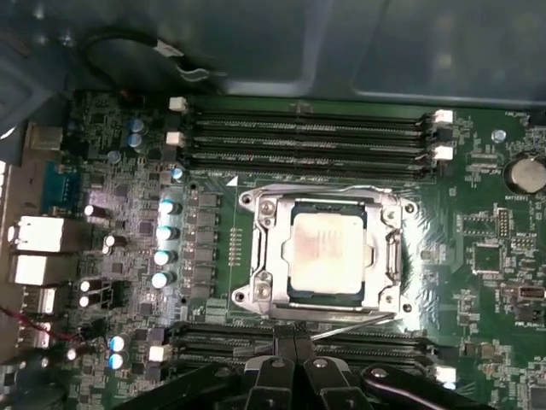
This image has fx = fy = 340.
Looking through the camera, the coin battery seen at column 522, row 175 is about nineteen centimetres away.
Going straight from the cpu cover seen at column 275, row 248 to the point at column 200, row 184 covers six centimetres.
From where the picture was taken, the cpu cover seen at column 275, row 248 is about nineteen centimetres away.
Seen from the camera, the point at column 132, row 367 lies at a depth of nineteen centimetres.
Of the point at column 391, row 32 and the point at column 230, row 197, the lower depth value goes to the point at column 391, row 32.
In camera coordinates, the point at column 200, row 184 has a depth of twenty centimetres.
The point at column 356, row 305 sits nineteen centimetres from the camera.
